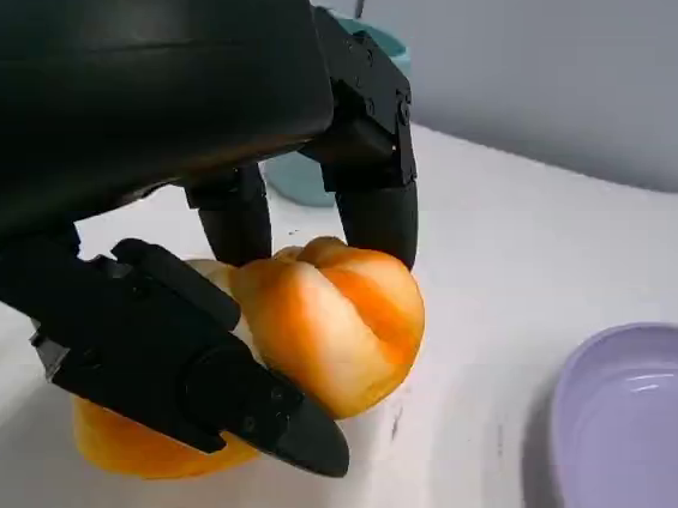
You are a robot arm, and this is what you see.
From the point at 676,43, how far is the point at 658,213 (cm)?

13.7cm.

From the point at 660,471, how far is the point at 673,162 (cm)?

33.3cm.

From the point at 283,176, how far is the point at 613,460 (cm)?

22.6cm.

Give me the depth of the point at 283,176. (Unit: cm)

29.6cm.

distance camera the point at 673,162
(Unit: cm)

42.4cm.

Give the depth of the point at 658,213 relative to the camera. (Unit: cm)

39.2cm.

